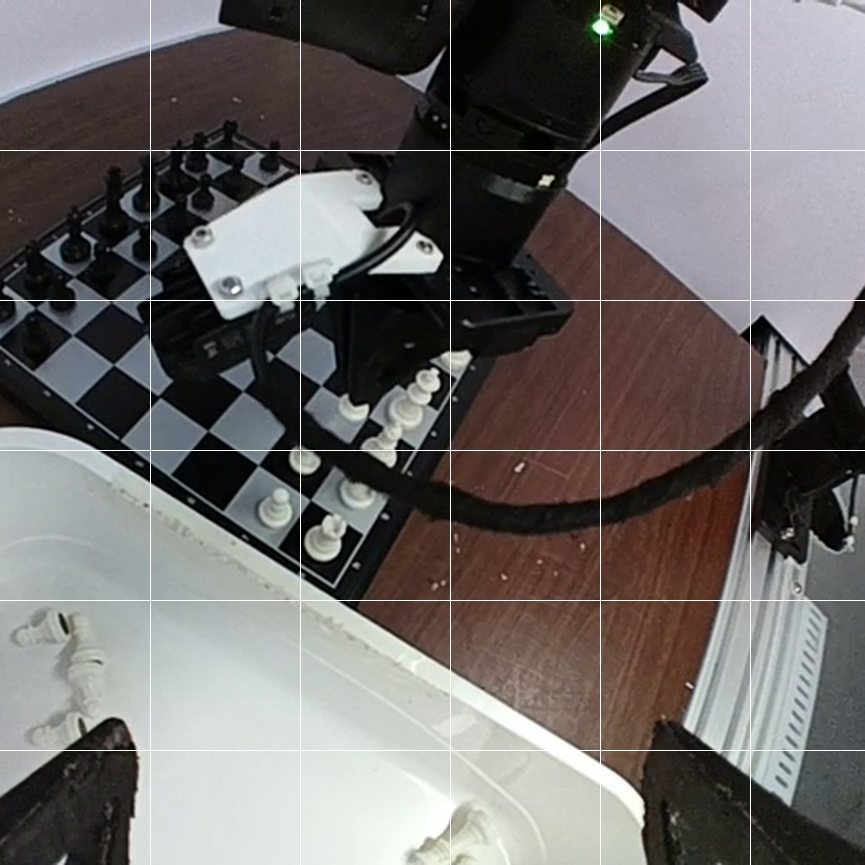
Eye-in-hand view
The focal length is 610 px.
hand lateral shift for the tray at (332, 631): left: 2.1 cm
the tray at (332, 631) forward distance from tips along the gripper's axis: 10.1 cm
